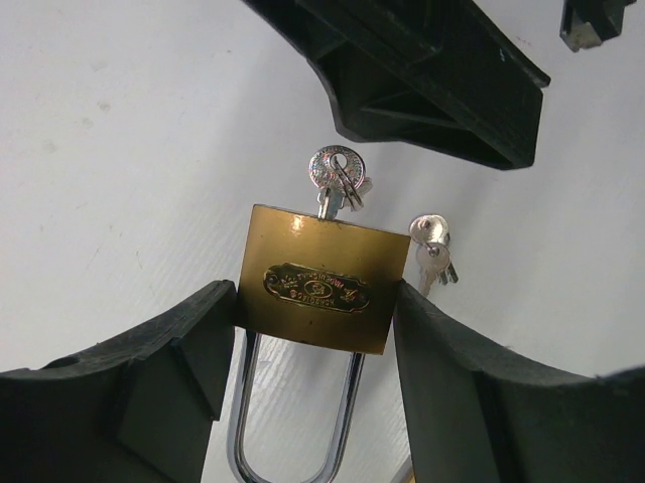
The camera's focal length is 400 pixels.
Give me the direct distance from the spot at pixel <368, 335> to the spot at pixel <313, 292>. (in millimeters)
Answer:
About 25 mm.
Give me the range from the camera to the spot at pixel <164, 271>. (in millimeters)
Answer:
About 254 mm.
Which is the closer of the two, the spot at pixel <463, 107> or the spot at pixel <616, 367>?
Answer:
The spot at pixel <463, 107>.
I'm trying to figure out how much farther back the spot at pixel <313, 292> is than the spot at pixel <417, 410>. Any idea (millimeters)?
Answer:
About 28 mm.
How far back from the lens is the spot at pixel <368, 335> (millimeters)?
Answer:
About 139 mm.
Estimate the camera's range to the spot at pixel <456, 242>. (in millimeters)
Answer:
About 241 mm.
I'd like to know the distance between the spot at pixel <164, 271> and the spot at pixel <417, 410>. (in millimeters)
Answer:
About 197 mm.
